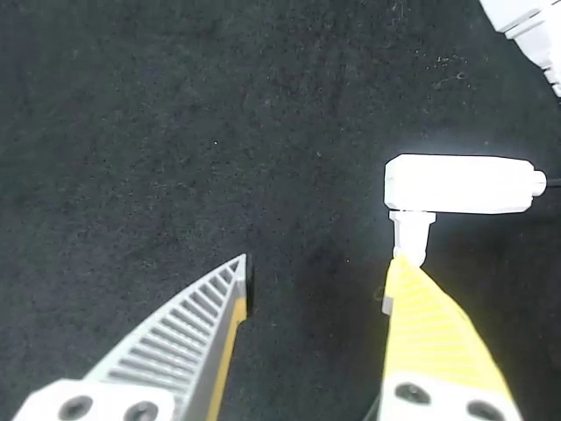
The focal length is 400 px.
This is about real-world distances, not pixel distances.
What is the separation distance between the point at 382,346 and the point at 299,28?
143 millimetres

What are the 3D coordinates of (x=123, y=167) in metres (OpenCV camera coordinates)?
(-0.064, -0.017, 0.173)

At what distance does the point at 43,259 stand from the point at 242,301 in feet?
0.33

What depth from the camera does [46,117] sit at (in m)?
0.18

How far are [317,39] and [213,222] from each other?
95 mm

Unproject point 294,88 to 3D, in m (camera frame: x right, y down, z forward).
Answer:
(0.010, -0.052, 0.178)

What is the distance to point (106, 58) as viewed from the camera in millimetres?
179

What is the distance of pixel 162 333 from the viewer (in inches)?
3.71

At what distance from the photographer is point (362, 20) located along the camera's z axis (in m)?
0.18

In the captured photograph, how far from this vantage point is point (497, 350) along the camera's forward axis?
0.17 metres

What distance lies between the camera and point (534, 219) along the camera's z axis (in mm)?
173

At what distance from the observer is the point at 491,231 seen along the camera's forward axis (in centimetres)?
17.2

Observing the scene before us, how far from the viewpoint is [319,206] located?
0.563 ft

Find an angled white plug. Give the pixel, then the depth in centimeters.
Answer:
[459, 184], 14.5 centimeters

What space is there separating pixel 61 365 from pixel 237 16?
16.8cm
